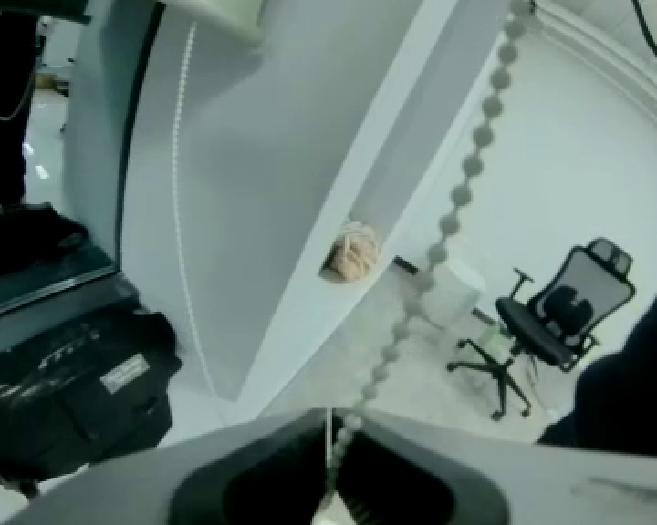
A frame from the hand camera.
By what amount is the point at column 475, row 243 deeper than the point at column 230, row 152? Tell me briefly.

Roughly 2.04 metres.

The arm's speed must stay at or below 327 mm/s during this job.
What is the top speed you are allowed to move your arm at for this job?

327 mm/s

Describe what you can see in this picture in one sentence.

A tilted view of a white room shows a hanging beaded chain close to the gripper, a crumpled beige item on a white ledge, a black office chair and a black bag.

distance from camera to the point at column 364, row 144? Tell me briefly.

0.26 metres.

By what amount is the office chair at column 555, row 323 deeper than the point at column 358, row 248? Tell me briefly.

Just about 0.61 metres.

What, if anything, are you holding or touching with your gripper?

The gripper appears to be at the lower end of a beaded chain.

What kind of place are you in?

It is an indoor room with white walls and a pale floor, like an office.

